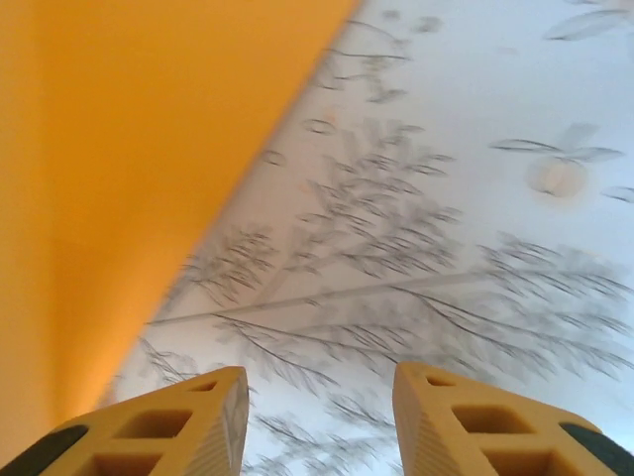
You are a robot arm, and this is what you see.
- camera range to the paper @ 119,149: 123 millimetres
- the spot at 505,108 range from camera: 88 millimetres
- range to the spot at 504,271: 93 millimetres
